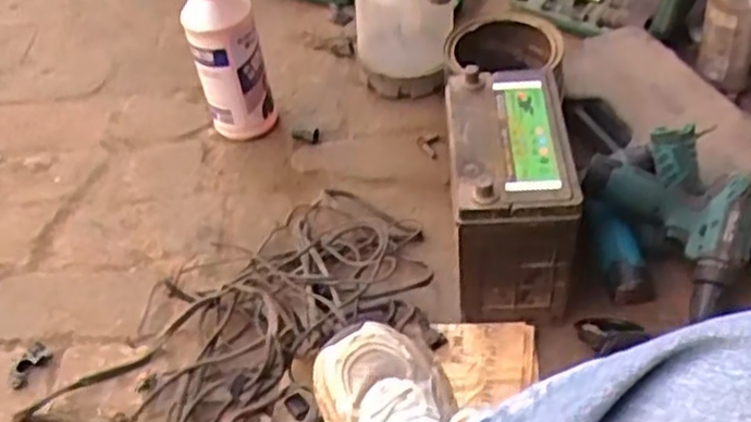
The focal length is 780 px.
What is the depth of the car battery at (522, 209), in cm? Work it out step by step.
Edge pixels: (508, 70), (526, 321)
Actual size ~ 27.7 cm
Size in pixels = sqrt((526 - 508)**2 + (321 - 70)**2) = 252 px
Distance = focal length * actual size / size in pixels = 780 * 27.7 / 252 = 85.7 cm
